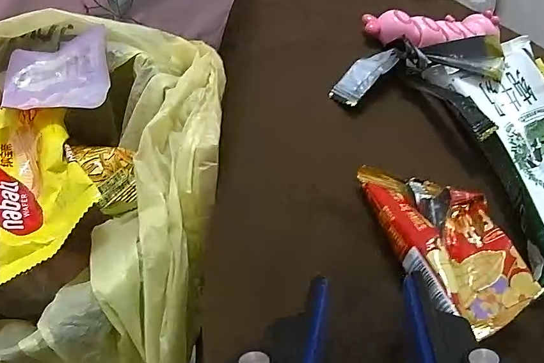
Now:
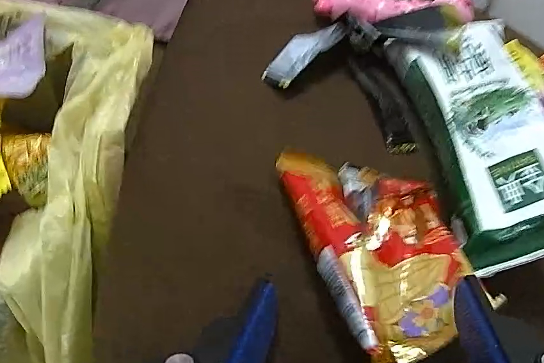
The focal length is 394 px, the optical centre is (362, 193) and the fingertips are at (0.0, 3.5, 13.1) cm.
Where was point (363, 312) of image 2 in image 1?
[450, 298]
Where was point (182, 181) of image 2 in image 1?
[275, 192]
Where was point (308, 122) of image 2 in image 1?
[376, 138]
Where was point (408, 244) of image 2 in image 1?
[471, 243]
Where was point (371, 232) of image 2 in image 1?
[446, 234]
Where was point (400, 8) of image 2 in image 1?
[439, 31]
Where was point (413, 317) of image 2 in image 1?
[480, 303]
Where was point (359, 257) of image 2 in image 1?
[439, 254]
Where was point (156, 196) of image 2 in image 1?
[254, 207]
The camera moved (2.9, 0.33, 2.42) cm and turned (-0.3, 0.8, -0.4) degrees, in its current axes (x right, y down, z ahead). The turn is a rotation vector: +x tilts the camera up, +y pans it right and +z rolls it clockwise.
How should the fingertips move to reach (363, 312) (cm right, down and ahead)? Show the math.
In image 1: (450, 298)
Lens distortion: small
With the camera's turn undone = (450, 298) rotated by (0.3, -0.8, 0.4) degrees = (443, 296)
Disparity in x = 443 - 363 = 80 px
Pixels from centre = 443 - 362 = 81 px
Depth = (focal length * move right - pixels from centre * move ahead) / disparity = (394 * 2.9 - 81 * 2.42) / 80 = (1142.6 - 196.02) / 80 = 946.58 / 80 = 11.8 cm
Right of the camera = (x - centre x) * depth / focal length = (363 - 362) * 11.8 / 394 = 0.0 cm
Down from the camera = (y - centre y) * depth / focal length = (312 - 193) * 11.8 / 394 = 3.6 cm
From the fingertips = (right, down, depth) - fingertips = (0.0, 3.6, 11.8) - (0.0, 3.5, 13.1) = (0.0, 0.1, -1.3) cm
Between the fingers? yes
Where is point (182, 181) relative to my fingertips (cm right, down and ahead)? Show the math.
In image 1: (275, 192)
Lens distortion: too large to triangulate
Depth ~ 13.5 cm
Right of the camera ~ -6.7 cm
Down from the camera ~ -0.4 cm
From the fingertips = (right, down, depth) - fingertips = (-6.7, -0.4, 13.5) - (0.0, 3.5, 13.1) = (-6.7, -3.9, 0.4) cm
Between the fingers? no
